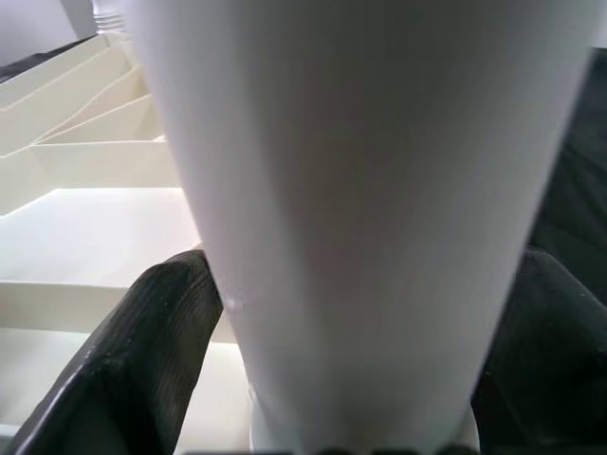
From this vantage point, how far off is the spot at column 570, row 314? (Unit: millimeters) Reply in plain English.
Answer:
The spot at column 570, row 314 is at a depth of 62 mm.
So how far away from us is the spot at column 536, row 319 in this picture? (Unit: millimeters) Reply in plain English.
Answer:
The distance between the camera and the spot at column 536, row 319 comes out to 67 mm.
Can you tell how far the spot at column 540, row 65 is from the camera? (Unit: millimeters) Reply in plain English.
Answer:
Seen from the camera, the spot at column 540, row 65 lies at a depth of 60 mm.
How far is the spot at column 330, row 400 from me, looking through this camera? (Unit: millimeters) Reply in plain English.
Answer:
As far as I can tell, the spot at column 330, row 400 is 62 mm from the camera.
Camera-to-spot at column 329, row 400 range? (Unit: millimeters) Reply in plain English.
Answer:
Along the camera's viewing axis, the spot at column 329, row 400 is 62 mm out.
